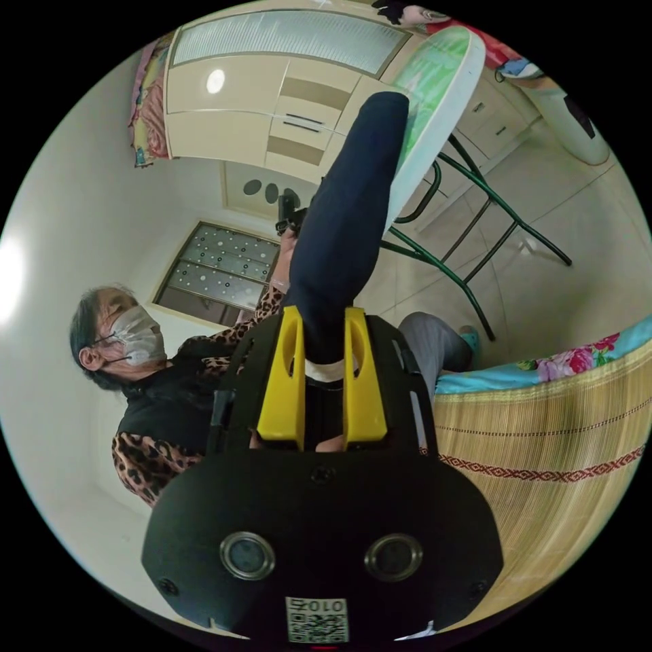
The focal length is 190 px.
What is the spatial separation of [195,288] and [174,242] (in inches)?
38.46

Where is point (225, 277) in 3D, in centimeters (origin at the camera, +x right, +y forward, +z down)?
(-153.5, 255.1, -84.4)

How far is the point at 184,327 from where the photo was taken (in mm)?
2170

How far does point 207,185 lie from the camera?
6.448 ft

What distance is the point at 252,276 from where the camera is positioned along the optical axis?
8.817 feet

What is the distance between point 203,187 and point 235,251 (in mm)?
1200

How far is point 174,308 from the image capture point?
2206mm

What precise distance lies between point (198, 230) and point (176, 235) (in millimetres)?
399

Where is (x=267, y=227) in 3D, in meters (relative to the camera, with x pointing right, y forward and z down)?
(-0.989, 2.770, -1.744)

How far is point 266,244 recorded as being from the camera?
2819mm

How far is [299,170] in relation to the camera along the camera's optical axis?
125.6 centimetres

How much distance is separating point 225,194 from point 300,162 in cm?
179.1

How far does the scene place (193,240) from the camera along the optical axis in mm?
2424

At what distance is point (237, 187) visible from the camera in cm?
207.5

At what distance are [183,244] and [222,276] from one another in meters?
0.943

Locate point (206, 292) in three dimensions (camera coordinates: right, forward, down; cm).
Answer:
(-177.4, 242.2, -60.4)

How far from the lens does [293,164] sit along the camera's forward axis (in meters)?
1.209

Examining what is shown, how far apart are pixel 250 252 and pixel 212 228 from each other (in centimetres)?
85.6
